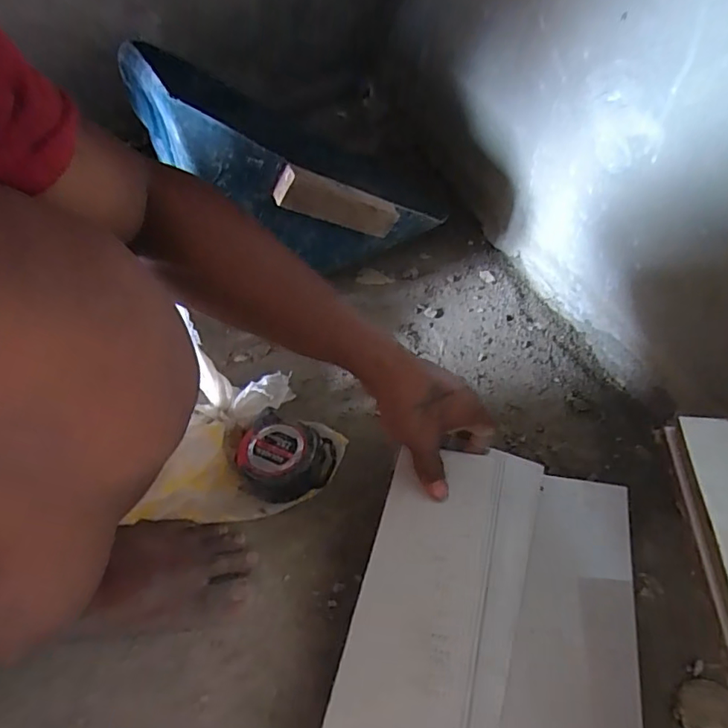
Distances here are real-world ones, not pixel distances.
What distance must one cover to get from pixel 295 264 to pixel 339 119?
2.763 feet

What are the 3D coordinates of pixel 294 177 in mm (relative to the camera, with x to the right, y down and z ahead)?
(-68, -183, 522)

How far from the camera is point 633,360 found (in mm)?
545

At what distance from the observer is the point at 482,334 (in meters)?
0.644

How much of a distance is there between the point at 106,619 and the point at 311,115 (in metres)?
0.948

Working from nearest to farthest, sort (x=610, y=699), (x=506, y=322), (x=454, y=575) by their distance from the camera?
(x=454, y=575) → (x=610, y=699) → (x=506, y=322)

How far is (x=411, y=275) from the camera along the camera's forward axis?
71.9cm

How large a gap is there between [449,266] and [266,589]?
46.9 centimetres

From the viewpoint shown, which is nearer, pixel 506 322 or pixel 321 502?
pixel 321 502

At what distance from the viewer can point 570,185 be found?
1.768 feet

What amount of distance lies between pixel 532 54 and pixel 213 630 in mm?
633

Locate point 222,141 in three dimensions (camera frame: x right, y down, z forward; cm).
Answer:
(-13.3, -20.9, 50.0)

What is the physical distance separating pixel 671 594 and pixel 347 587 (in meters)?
0.262

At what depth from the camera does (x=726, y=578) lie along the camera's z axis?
25.4 cm

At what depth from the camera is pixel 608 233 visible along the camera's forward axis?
0.514 meters

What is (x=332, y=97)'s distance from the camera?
101.6cm

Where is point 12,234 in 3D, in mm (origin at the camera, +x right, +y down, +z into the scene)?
(-96, -35, 147)

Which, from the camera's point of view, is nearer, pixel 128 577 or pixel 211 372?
pixel 128 577

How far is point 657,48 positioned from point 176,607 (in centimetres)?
57.2

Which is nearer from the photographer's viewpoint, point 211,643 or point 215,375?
point 211,643

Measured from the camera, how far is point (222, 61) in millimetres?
751

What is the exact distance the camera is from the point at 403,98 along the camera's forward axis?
3.239ft

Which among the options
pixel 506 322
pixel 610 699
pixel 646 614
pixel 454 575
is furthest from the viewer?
pixel 506 322
